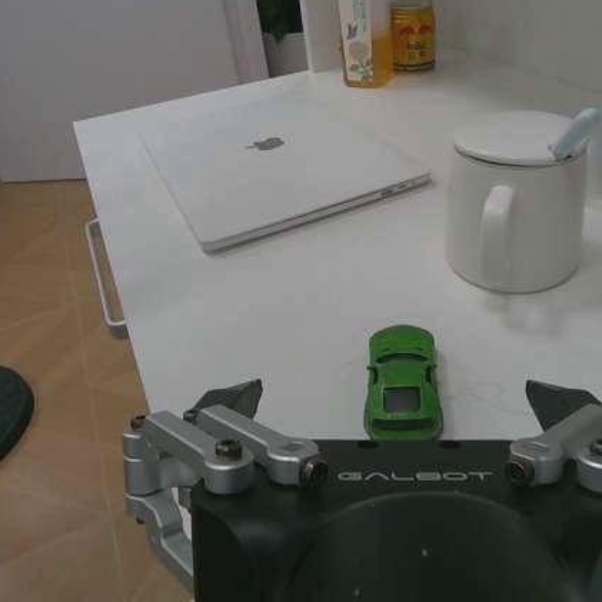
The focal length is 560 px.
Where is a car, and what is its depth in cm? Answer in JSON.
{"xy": [403, 379], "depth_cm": 28.3}
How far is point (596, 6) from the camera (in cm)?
64.0
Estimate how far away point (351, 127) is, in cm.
60.4
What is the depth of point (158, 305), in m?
0.388
